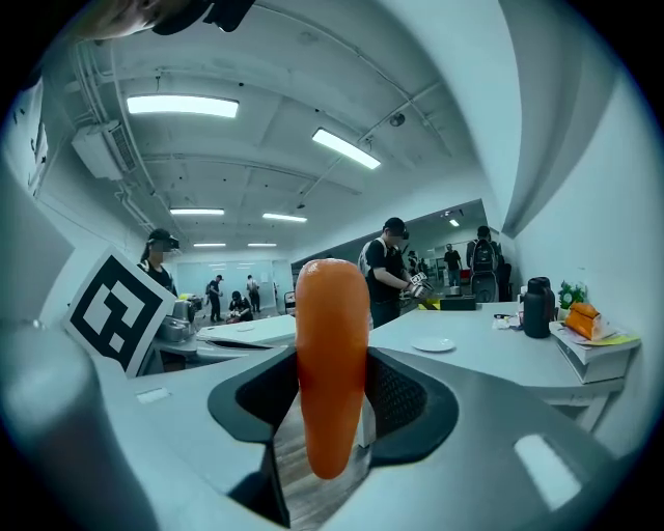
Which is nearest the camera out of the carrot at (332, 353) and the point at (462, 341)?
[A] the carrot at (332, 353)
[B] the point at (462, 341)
A
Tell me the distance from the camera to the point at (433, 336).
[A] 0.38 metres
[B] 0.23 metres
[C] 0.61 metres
C
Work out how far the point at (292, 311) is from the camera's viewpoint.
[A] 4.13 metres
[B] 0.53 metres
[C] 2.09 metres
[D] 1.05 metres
A
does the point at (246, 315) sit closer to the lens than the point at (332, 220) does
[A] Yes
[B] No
A
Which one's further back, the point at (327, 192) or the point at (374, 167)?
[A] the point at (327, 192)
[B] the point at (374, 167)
A
